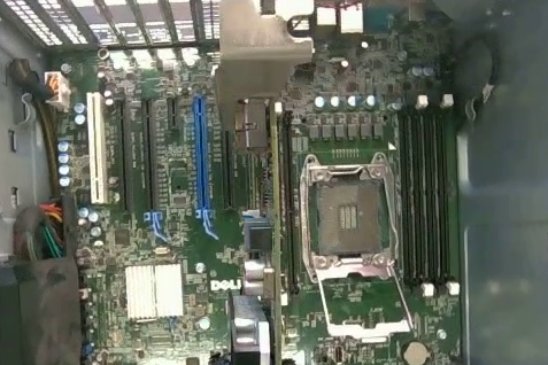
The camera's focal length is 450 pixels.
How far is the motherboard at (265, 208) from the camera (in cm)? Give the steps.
Real span ≈ 30.2 cm
Opposite edges: (79, 219), (455, 198)
Span in the image = √((455 − 79)² + (219 − 198)²) = 377 px
Depth = focal length × real span / span in the image = 450 × 30.2 / 377 = 36.0 cm
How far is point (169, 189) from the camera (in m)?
0.363
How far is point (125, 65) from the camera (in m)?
0.361
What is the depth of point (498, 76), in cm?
30.9
